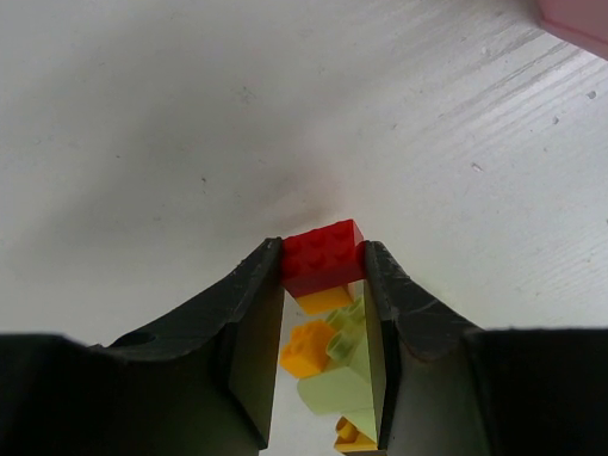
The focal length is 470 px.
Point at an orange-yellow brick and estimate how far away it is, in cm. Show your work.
Position in the image: (304, 358)
Opposite edges: (295, 376), (322, 321)
Apparent span = √((322 - 295)² + (376 - 321)²) = 61 px
True span ≈ 2.2 cm
Distance = focal length · true span / apparent span = 470 · 2.2 / 61 = 17.0 cm
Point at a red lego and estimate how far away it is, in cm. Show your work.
Position in the image: (322, 258)
Opposite edges: (313, 231), (330, 288)
Apparent span = √((330 - 313)² + (288 - 231)²) = 59 px
True span ≈ 1.8 cm
Distance = focal length · true span / apparent span = 470 · 1.8 / 59 = 14.3 cm
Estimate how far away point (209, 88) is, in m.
0.142
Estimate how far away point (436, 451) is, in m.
0.046
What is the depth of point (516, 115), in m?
0.154
